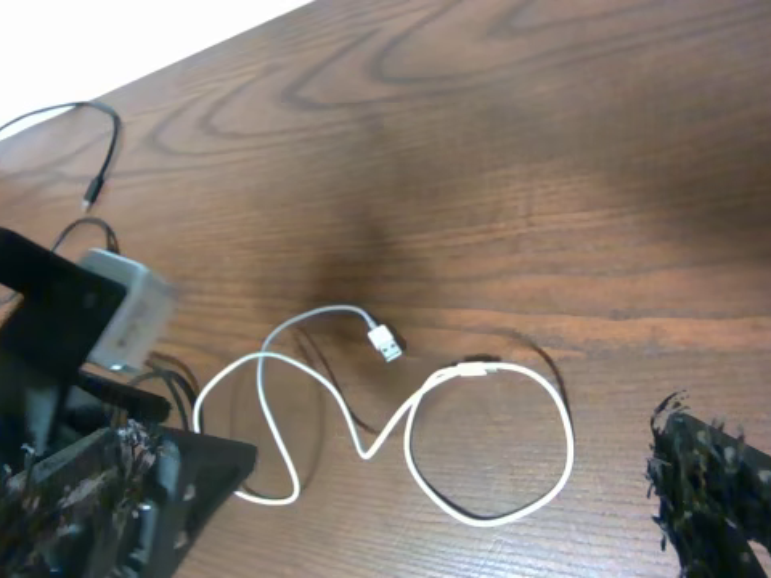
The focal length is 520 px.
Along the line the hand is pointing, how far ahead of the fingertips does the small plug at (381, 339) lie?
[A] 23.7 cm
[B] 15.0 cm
[A]
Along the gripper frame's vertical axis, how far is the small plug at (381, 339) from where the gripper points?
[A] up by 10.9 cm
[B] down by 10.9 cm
[B]
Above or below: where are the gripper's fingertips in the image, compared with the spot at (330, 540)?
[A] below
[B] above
[B]
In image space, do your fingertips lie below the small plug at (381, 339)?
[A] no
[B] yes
[B]
